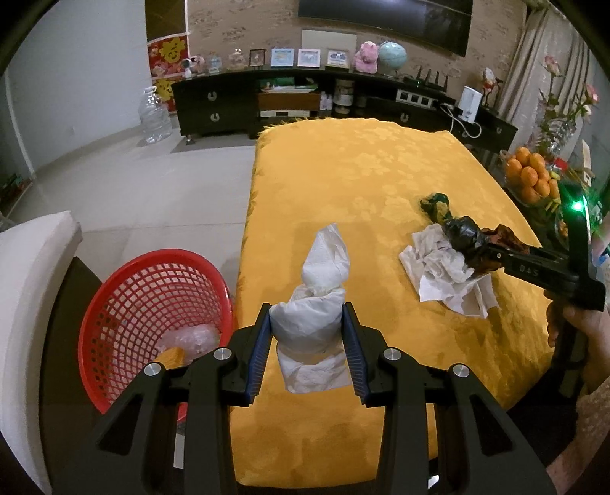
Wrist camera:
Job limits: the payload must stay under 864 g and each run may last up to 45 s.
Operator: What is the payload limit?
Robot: The payload limit is 864 g.
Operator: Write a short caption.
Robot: Tidying up used tissues in a living room.
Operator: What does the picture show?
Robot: A black gripper holds a crumpled white tissue over a table with a yellow cloth, beside a red plastic basket in a living room.
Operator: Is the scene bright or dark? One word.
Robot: Bright
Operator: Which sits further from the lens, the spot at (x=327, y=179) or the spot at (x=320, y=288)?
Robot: The spot at (x=327, y=179)
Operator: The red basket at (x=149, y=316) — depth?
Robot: 28.1 centimeters
